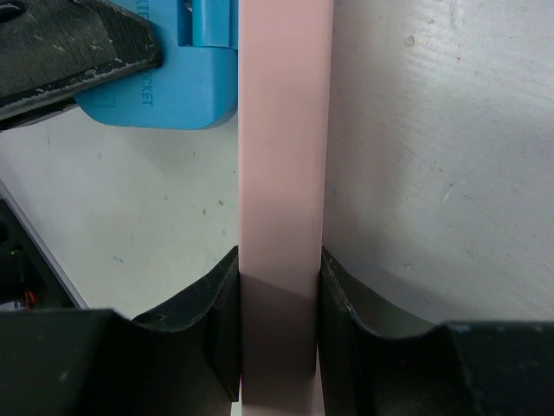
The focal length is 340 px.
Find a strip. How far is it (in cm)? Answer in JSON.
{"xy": [286, 34], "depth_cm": 9.6}
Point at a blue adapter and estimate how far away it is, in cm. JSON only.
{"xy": [189, 94], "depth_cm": 10.8}
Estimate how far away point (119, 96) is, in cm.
11.6
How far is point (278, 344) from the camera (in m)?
0.114
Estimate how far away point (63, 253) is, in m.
0.332
